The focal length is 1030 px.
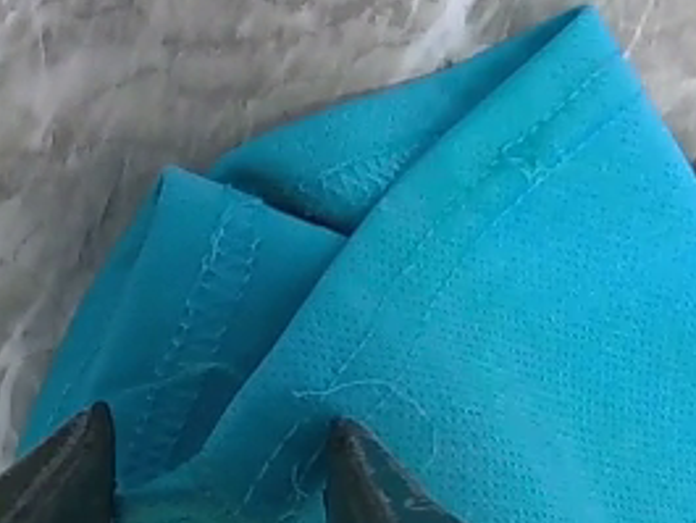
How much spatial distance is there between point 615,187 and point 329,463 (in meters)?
0.077

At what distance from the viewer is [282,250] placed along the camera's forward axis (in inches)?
6.57

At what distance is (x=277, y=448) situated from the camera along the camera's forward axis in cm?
15.6

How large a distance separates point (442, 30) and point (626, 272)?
53mm

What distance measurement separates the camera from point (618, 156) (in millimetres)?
185

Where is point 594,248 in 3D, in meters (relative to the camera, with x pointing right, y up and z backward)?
(0.042, 0.002, -0.181)

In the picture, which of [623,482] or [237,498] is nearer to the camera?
[237,498]

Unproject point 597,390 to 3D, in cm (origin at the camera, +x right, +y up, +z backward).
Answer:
(4.2, -2.2, -17.8)

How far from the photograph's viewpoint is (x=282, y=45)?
0.568ft

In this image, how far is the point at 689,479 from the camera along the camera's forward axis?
18.2 centimetres

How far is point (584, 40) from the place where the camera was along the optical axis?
7.37 inches

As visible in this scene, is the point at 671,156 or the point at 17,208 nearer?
the point at 17,208

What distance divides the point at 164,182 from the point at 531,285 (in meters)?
0.064

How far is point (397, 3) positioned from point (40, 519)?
114 millimetres

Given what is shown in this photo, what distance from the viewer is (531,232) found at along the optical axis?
179mm

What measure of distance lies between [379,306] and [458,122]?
36 millimetres

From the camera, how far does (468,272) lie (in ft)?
0.570

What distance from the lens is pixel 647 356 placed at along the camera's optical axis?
182 mm

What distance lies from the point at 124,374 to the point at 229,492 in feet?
0.084

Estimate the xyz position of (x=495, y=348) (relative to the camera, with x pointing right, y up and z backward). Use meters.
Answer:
(0.024, -0.015, -0.173)
